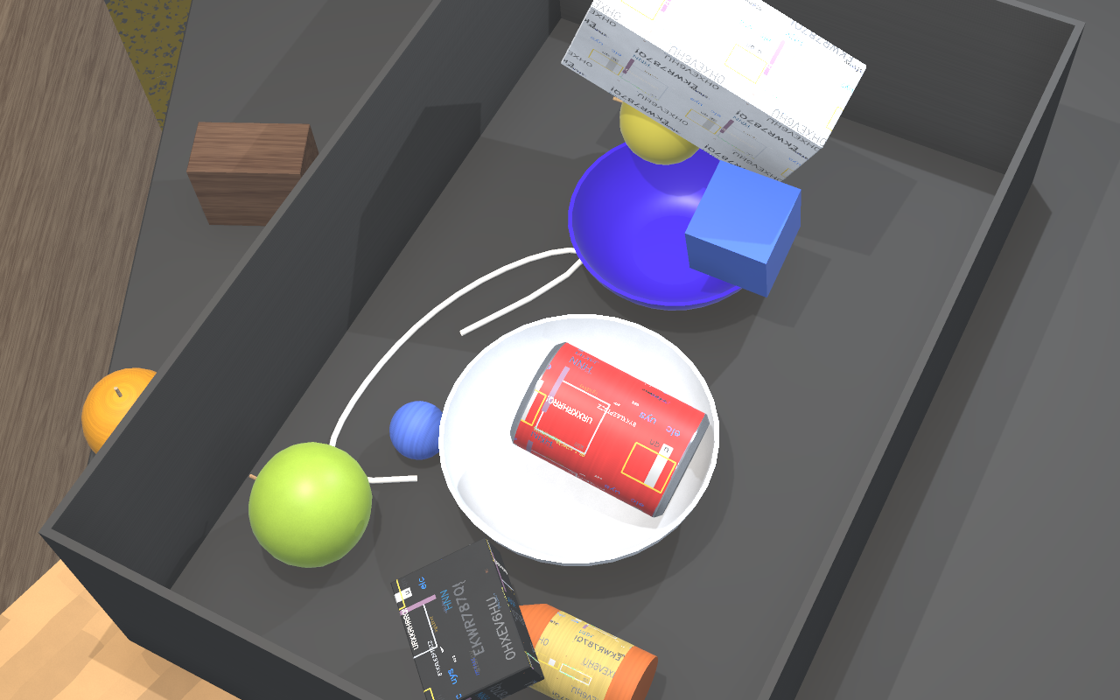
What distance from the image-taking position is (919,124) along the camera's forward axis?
1.153 metres

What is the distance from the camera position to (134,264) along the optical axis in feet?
3.816

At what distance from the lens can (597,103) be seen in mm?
1210

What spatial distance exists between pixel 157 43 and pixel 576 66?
1.355 m

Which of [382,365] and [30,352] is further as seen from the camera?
[30,352]

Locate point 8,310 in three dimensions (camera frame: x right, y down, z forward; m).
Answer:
(-0.580, -0.042, 1.624)

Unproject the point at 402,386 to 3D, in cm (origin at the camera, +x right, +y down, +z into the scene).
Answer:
(-11.1, 2.6, 108.9)

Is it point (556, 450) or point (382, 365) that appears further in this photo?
point (382, 365)

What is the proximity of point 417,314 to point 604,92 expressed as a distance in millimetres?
244

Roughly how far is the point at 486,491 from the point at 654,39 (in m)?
0.312

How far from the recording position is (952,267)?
43.78 inches

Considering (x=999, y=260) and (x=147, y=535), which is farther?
(x=999, y=260)

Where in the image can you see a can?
(608, 428)

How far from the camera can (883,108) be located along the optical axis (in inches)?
45.59

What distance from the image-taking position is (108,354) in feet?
6.267

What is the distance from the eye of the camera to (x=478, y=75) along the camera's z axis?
45.36 inches

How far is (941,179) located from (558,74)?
30.9cm

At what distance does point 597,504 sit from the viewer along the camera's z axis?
3.373 ft
